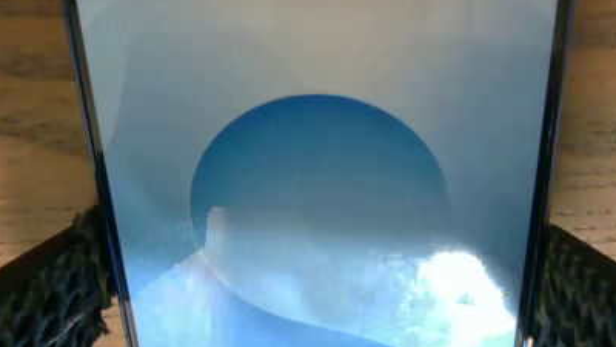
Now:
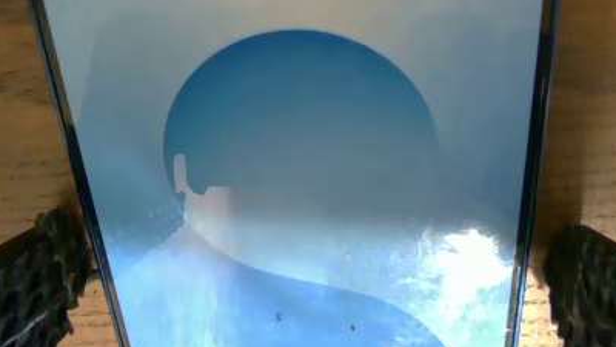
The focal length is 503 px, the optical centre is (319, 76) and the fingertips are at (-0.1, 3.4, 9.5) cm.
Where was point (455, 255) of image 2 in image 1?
[463, 306]
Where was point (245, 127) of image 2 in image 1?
[262, 180]
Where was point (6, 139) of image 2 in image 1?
[35, 185]
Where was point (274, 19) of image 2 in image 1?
[299, 85]
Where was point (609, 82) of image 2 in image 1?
[603, 146]
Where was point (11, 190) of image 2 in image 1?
[35, 233]
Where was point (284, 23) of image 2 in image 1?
[308, 89]
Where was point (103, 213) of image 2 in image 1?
[125, 238]
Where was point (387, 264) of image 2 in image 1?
[397, 313]
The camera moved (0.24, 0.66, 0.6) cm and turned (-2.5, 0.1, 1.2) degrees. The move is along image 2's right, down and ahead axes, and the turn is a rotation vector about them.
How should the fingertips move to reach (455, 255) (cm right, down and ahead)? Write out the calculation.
Same point in image 1: (463, 306)
Lens distortion: small, but the shift is too small to rely on once the turn is undone
Estimated depth ≈ 9.3 cm
Right of the camera = (x − centre x) × depth / focal length = (455 − 319) × 9.3 / 503 = 2.5 cm
Down from the camera = (y − centre y) × depth / focal length = (255 − 76) × 9.3 / 503 = 3.3 cm
From the fingertips = (right, down, depth) − fingertips = (2.5, 3.3, 9.3) − (-0.1, 3.4, 9.5) = (2.6, -0.1, -0.2) cm
Would the fingertips close on that exact spot? maybe
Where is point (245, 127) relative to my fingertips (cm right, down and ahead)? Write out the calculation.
Same point in image 1: (262, 180)
Lens distortion: small
Without the rotation = (262, 180) rotated by (2.5, -0.1, -1.2) degrees = (264, 158)
Shift in y = 158 − 127 = 31 px
Pixels from centre = 158 − 76 = 82 px
Depth = (focal length × move down − pixels from centre × move ahead) / shift = (503 × 0.66 − 82 × 0.6) / 31 = (331.98 − 49.2) / 31 = 282.78 / 31 = 9.1 cm
Right of the camera = (x − centre x) × depth / focal length = (245 − 319) × 9.1 / 503 = -1.3 cm
Down from the camera = (y − centre y) × depth / focal length = (127 − 76) × 9.1 / 503 = 0.9 cm
From the fingertips = (right, down, depth) − fingertips = (-1.3, 0.9, 9.1) − (-0.1, 3.4, 9.5) = (-1.2, -2.5, -0.4) cm
Would the fingertips close on that exact spot? no
